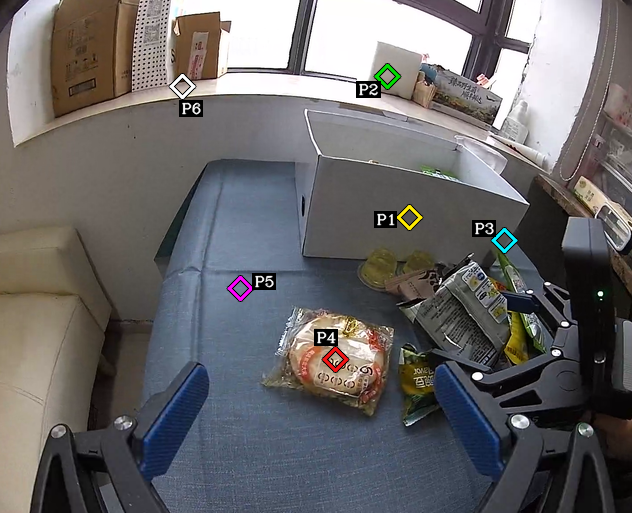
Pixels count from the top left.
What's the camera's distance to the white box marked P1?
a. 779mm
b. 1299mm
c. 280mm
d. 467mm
c.
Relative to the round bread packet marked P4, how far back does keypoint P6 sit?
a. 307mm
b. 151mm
a.
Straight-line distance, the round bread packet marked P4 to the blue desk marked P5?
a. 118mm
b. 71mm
a.
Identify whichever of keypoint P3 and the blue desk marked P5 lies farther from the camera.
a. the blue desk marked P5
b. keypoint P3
b.
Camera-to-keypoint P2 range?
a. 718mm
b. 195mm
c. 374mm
a.
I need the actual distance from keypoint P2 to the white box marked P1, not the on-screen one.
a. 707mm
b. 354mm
a.
